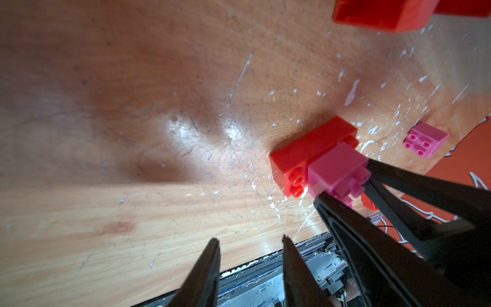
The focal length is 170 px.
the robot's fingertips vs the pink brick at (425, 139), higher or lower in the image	lower
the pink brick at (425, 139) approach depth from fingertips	14 centimetres
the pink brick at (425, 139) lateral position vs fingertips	22 centimetres to the right
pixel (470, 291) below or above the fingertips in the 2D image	below
